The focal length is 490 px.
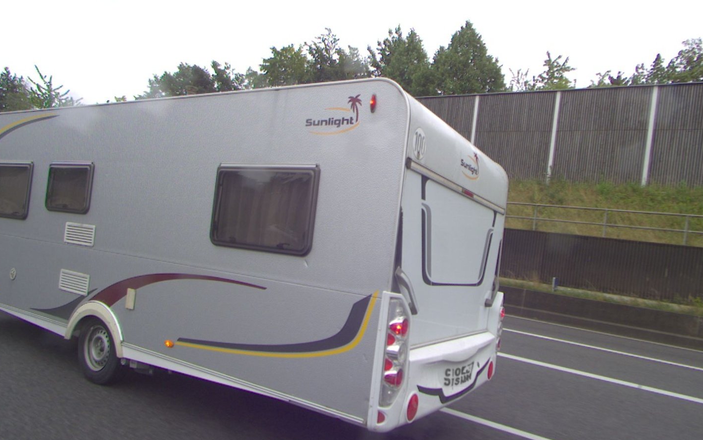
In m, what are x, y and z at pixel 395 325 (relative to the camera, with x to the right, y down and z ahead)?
(0.25, 0.58, 2.76)

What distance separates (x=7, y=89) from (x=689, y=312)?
76.0m

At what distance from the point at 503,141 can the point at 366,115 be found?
895 mm

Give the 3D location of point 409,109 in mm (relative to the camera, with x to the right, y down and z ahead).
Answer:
(344, -627, 2909)

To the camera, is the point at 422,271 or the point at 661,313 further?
the point at 661,313

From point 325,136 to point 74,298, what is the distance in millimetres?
2968

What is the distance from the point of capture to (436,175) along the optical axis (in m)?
2.78

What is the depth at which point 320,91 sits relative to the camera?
324 centimetres

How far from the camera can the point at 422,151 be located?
278 centimetres

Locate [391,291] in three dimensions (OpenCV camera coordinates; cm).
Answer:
(23, 40, 280)

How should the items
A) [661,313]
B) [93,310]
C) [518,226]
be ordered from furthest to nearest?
[661,313] > [93,310] > [518,226]

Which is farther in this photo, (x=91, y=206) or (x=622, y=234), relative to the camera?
(x=622, y=234)

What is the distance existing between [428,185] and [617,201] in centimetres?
1915

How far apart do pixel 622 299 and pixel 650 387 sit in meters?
9.29

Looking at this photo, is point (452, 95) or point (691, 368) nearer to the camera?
point (452, 95)

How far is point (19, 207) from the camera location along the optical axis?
17.3 ft

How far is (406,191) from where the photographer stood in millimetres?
2964

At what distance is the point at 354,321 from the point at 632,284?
620 inches

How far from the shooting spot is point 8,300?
17.0 ft

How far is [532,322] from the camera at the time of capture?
2.37 m

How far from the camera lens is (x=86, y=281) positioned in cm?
450

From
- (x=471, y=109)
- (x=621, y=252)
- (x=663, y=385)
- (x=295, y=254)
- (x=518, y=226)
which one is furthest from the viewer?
(x=621, y=252)

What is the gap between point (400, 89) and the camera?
9.62 feet
